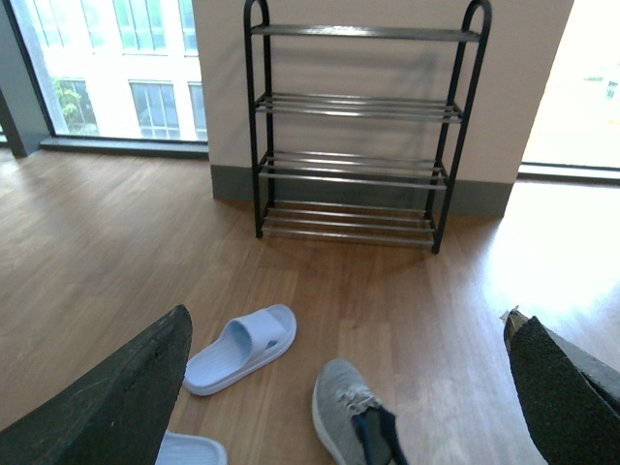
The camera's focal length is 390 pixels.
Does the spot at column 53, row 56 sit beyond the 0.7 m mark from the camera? Yes
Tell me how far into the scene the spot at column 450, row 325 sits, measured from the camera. 0.78 m
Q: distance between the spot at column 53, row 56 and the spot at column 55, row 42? 0.06 m
